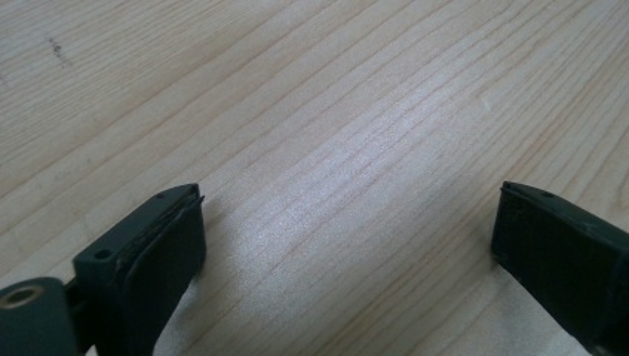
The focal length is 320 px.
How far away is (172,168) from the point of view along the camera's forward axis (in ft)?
0.352

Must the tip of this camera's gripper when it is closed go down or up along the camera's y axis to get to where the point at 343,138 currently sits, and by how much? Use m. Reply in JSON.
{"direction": "up", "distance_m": 0.021}

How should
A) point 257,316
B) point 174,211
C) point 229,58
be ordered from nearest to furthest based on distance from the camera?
point 174,211 → point 257,316 → point 229,58

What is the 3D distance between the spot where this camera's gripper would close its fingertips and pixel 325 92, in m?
0.039

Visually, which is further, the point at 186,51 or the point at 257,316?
the point at 186,51

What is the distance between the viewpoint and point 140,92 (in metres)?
0.116

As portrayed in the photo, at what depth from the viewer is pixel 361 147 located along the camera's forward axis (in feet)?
0.359

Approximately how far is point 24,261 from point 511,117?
16.6 cm

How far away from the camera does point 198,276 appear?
0.097m

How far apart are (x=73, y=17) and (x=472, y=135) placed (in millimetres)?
158

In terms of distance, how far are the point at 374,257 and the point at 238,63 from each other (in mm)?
85

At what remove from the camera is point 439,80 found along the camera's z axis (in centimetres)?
11.7

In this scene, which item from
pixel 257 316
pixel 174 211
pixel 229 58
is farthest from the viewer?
pixel 229 58

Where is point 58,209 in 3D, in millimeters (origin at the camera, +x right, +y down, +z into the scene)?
(-83, 10, 103)

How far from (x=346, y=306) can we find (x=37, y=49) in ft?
0.479

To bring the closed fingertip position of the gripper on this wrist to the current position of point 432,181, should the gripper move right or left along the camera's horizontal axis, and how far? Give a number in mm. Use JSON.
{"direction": "right", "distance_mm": 29}

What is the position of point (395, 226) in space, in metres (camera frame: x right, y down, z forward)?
(0.025, 0.015, 0.101)

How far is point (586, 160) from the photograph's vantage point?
108 millimetres

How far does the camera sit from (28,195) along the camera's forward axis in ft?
0.343

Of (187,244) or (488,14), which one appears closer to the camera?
(187,244)

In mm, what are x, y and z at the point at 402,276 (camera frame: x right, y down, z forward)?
(26, 30, 97)

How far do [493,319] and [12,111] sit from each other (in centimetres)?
17.3

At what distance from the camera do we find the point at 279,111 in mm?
114

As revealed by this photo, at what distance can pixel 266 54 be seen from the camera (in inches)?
4.76

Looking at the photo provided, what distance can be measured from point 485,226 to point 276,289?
0.224ft

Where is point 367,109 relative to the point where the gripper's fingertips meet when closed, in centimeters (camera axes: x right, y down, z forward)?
(0.9, -3.2, 0.0)
